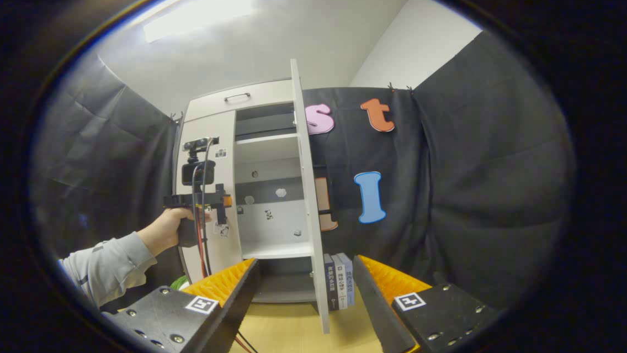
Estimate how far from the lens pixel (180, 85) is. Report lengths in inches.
About 56.7 in.
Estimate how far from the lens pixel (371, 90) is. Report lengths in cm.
About 104.7 cm.
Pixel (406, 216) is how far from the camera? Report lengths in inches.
About 34.8 in.
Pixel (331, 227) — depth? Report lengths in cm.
About 88.9 cm.
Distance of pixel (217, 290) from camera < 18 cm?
Yes.
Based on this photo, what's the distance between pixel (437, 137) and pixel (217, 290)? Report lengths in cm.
About 115.6 cm.
